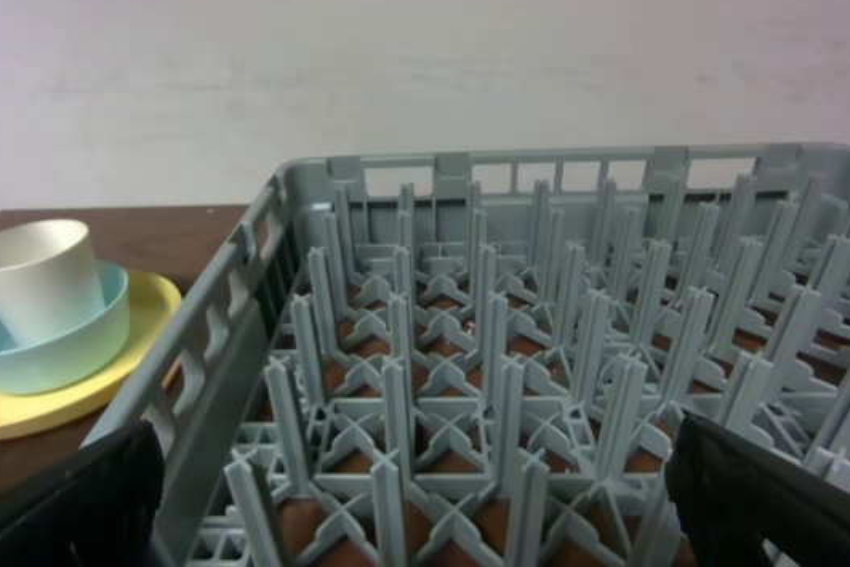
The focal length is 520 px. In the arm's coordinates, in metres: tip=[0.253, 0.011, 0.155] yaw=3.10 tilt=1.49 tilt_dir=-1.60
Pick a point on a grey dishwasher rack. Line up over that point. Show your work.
Grey dishwasher rack: pixel (458, 311)
Where the gripper would land: below the picture
Gap right in the picture ≈ 0.027 m
Gap up in the picture ≈ 0.268 m
Picture right, in the arm's axes = (cos(yaw), sin(yaw)) = (cos(3.10), sin(3.10)) = (-0.999, 0.042)
Picture up, in the arm's axes = (-sin(yaw), cos(yaw)) = (-0.042, -0.999)
Move = gap right · picture right + gap up · picture up = 0.027 · (-0.999, 0.042) + 0.268 · (-0.042, -0.999) = (-0.038, -0.267) m
Target = tip + move = (0.253, 0.011) + (-0.038, -0.267) = (0.215, -0.256) m
Distance to move = √((-0.038)² + (-0.267)²) = 0.270 m
Lined up already (within 0.02 m)? 0.270 ≥ 0.02, so no
